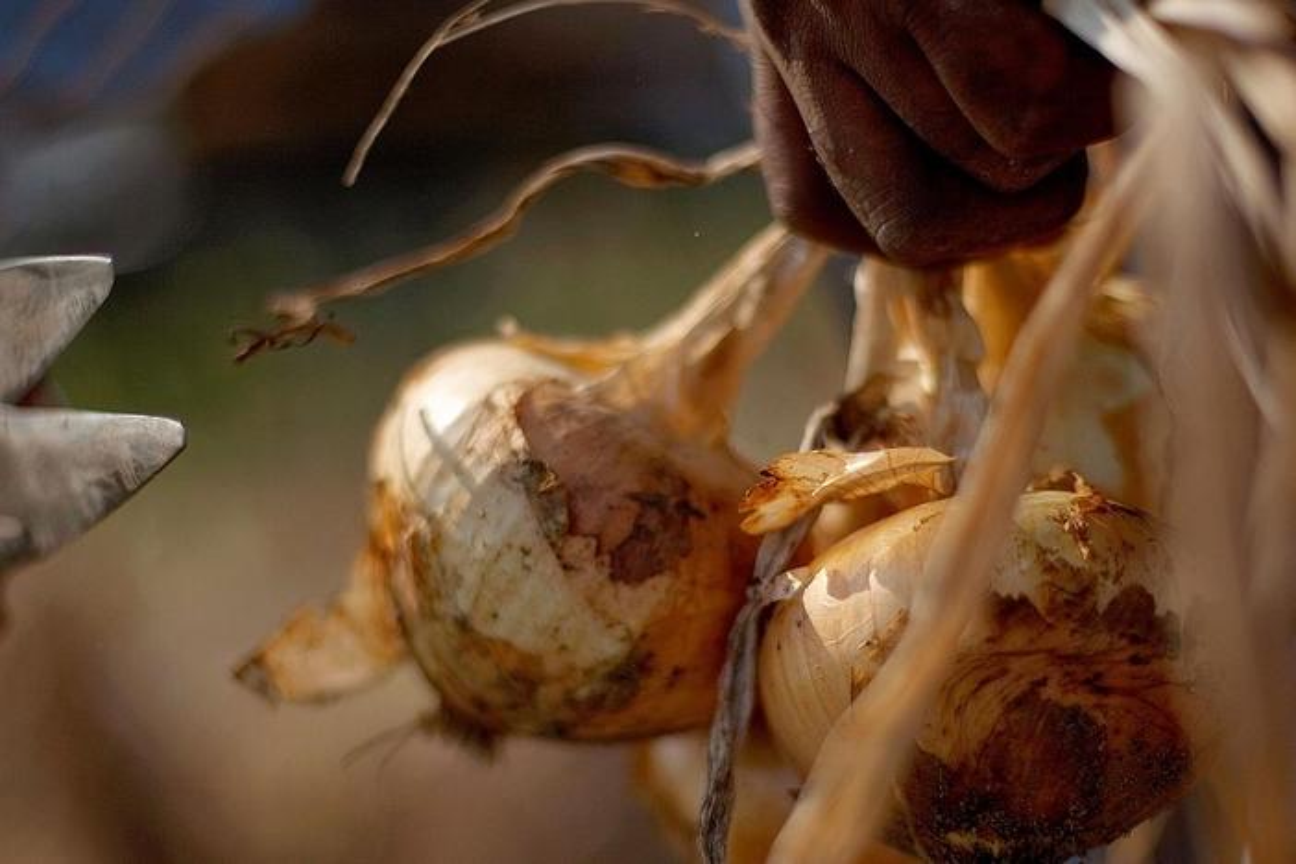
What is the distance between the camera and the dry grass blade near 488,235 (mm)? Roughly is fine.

Roughly 493 millimeters

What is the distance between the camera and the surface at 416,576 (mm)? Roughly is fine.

Roughly 464 millimeters

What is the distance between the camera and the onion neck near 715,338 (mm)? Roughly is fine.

Roughly 499 millimeters

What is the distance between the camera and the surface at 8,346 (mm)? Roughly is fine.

Roughly 425 millimeters

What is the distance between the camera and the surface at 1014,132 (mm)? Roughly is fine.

Roughly 412 millimeters

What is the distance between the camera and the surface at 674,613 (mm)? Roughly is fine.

Roughly 448 millimeters

